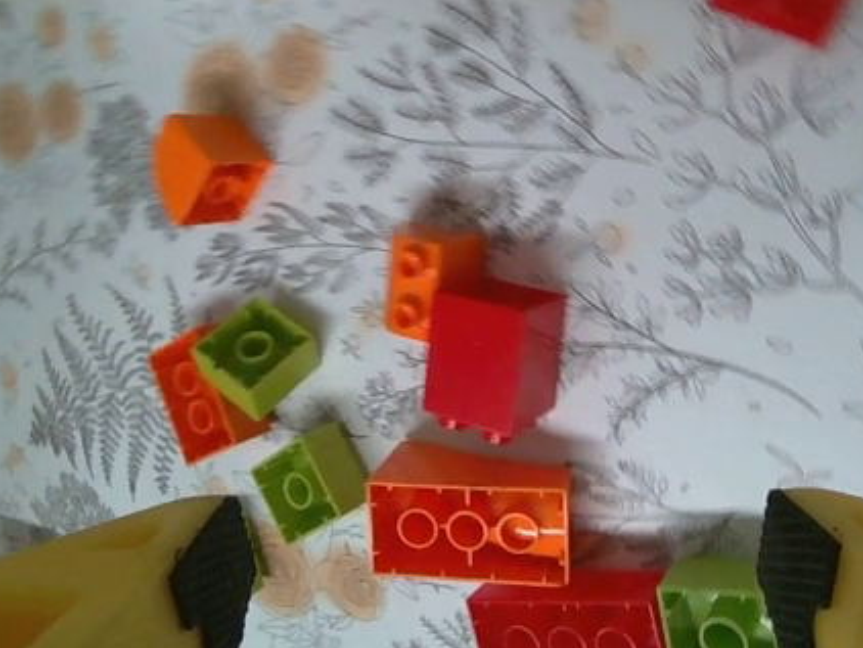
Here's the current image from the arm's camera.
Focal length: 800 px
If this photo were mirrored horizontally, on which side of the gripper would the green brick @ <256, 356> appear, right or left?
Right

Which side should I shove the green brick @ <256, 356> from, right or left, so it slides out of the frame across the more distant side edge?
Left

